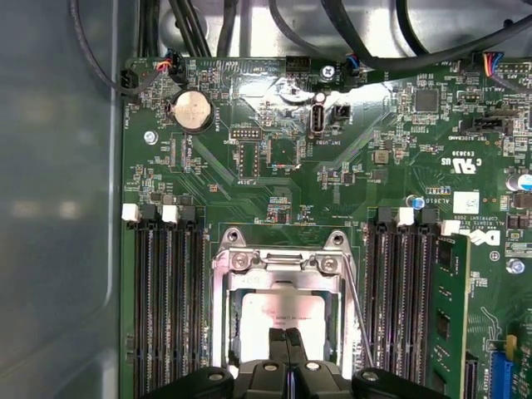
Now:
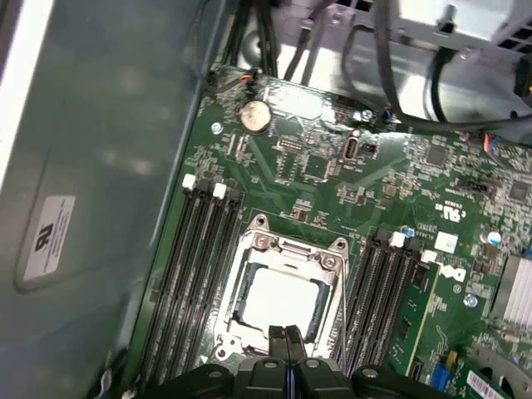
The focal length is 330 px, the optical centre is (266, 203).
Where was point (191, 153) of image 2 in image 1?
[129, 176]
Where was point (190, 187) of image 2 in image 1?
[133, 218]
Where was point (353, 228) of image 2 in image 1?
[348, 215]
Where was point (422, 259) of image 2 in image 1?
[443, 233]
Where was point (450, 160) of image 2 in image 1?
[445, 101]
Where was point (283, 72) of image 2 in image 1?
[215, 49]
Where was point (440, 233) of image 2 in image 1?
[456, 194]
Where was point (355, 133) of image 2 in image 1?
[318, 98]
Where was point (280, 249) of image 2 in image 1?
[265, 265]
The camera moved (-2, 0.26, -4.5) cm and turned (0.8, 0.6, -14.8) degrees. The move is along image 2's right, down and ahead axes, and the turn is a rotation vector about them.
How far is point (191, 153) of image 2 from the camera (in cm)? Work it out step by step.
Match in image 1: (129, 176)
Lens distortion: small
Corrected for the turn = (129, 176) rotated by (-0.8, -0.6, 14.8) degrees = (136, 146)
Shift in x = 136 − 191 = -55 px
Pixels from centre = 136 − 266 = -130 px
Depth = (focal length × move right − pixels from centre × move ahead) ÷ shift = (330 × (-2) − (-130) × (-4.5)) ÷ (-55) = (-660 − 585) ÷ (-55) = -1245 ÷ (-55) = 22.6 cm
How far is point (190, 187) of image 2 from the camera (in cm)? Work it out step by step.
Match in image 1: (133, 218)
Lens distortion: small
Corrected for the turn = (133, 218) rotated by (-0.8, -0.6, 14.8) degrees = (129, 188)
Shift in x = 129 − 190 = -61 px
Pixels from centre = 129 − 266 = -137 px
Depth = (focal length × move right − pixels from centre × move ahead) ÷ shift = (330 × (-2) − (-137) × (-4.5)) ÷ (-61) = (-660 − 616.5) ÷ (-61) = -1276.5 ÷ (-61) = 20.9 cm
